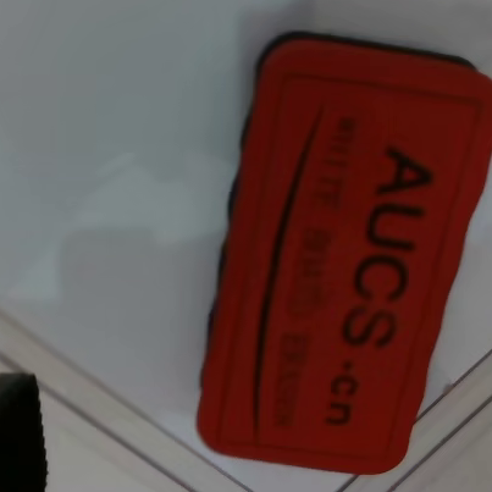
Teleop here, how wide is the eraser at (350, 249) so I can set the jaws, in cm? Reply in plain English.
The eraser at (350, 249) is approximately 5.5 cm in width.
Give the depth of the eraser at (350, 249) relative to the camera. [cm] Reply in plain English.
From the lens, the eraser at (350, 249) is about 17.6 cm away.
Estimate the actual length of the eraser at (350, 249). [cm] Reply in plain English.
The overall length of the eraser at (350, 249) works out to 11.0 cm.
